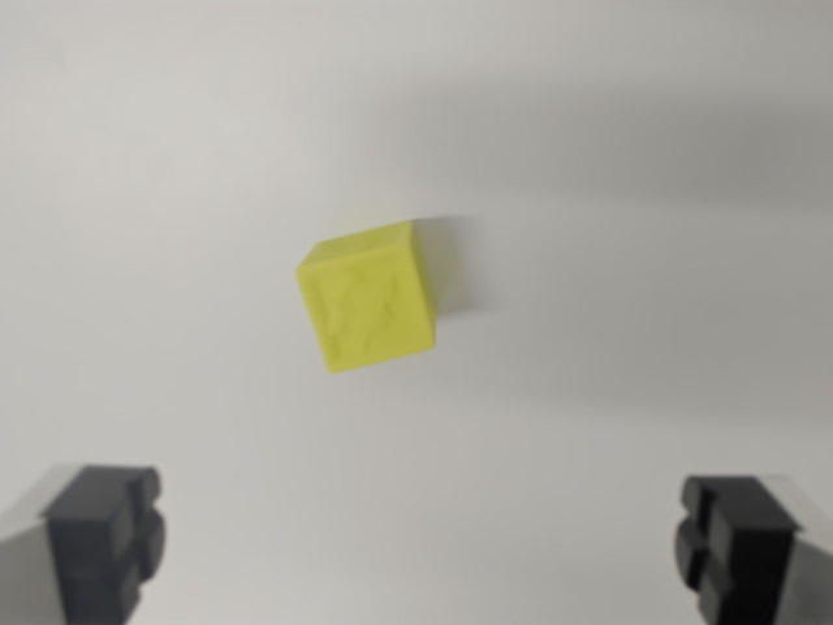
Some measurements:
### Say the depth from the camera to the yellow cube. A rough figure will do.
303 mm

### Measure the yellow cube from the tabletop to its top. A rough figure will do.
58 mm

